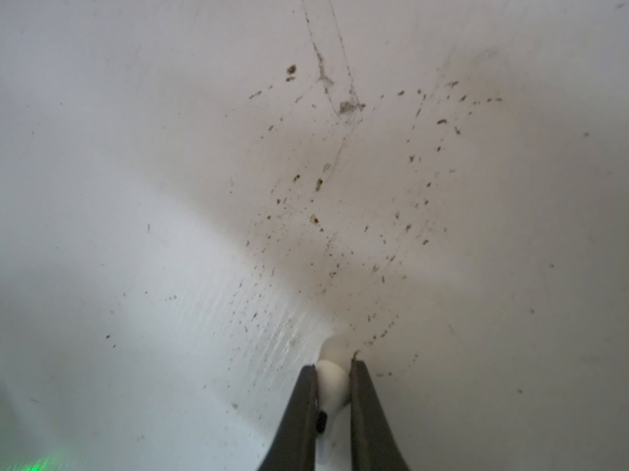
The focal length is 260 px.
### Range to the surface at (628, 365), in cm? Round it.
7

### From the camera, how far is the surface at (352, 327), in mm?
101

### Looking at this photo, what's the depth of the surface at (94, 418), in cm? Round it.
14

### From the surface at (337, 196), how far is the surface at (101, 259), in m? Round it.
0.13

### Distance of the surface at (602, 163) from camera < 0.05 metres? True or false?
false

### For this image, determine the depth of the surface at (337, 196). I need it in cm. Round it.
10

